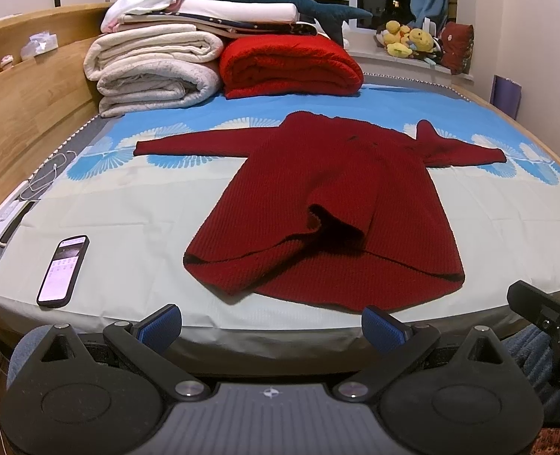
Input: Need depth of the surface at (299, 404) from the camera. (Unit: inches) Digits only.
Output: 2.2
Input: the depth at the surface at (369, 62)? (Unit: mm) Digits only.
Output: 1417
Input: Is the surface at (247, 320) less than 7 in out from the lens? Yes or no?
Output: No
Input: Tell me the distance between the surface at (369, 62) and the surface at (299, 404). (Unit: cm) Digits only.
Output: 179.4
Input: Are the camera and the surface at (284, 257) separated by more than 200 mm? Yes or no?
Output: Yes
